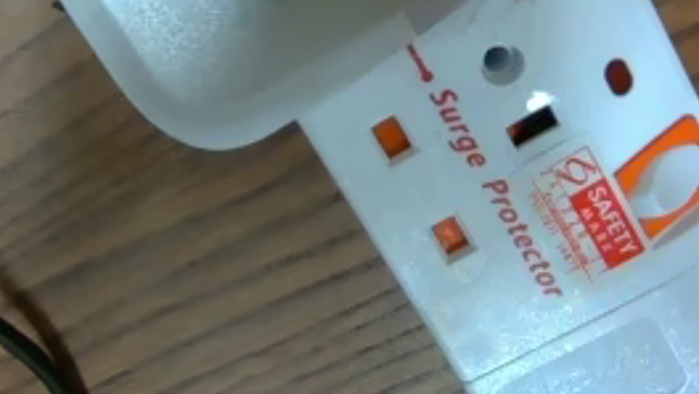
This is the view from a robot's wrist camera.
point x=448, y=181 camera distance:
16 cm
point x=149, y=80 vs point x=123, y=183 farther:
Point x=123, y=183
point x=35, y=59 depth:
17 cm
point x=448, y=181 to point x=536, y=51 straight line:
3 cm
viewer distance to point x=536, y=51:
15 cm
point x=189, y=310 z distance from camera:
19 cm
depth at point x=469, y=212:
16 cm
